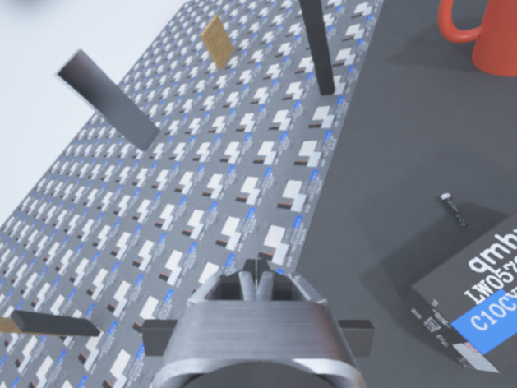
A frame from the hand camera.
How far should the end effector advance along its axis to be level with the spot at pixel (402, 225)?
I'd say 5.2 centimetres.
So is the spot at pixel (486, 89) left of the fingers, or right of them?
Right, no doubt.
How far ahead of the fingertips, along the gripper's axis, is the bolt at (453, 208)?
About 4.2 centimetres, forward only.
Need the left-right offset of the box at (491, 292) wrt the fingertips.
11.6 centimetres to the right, roughly.
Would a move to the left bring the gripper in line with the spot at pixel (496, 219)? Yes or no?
no
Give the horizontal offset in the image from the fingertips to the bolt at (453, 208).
Looks like 15.5 centimetres to the right.
